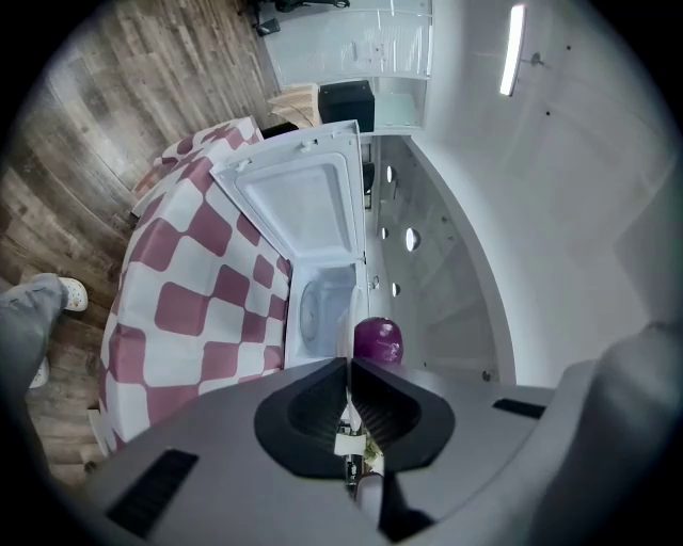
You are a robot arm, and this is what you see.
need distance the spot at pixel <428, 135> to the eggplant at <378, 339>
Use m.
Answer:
3.734 metres.
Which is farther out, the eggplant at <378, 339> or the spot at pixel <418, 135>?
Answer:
The spot at pixel <418, 135>.
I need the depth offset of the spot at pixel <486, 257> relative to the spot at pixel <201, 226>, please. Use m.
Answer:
0.955 metres.
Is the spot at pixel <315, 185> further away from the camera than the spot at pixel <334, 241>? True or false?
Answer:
False.
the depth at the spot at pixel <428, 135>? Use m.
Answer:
2.229 metres.
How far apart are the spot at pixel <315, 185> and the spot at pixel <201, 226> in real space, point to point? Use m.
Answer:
0.198 metres.
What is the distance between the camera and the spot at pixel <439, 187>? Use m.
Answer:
1.790 metres.
